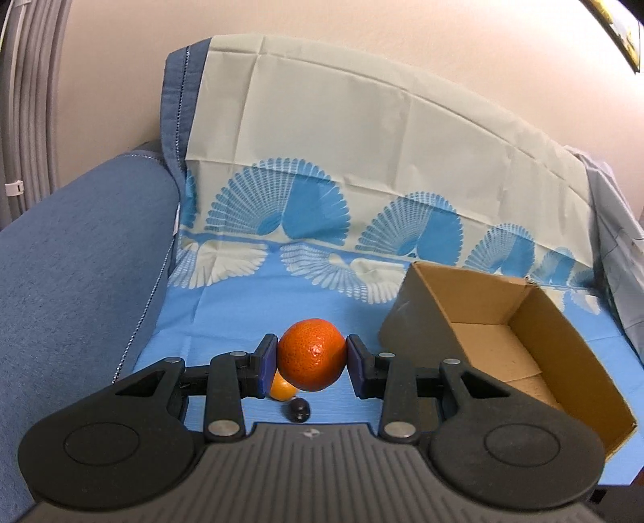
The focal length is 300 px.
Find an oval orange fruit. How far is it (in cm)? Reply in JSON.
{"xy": [312, 351], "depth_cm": 13.5}
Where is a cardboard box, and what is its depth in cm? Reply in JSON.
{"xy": [499, 324], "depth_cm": 48.4}
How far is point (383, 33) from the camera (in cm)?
54.8
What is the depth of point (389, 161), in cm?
55.1
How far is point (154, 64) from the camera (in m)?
0.517
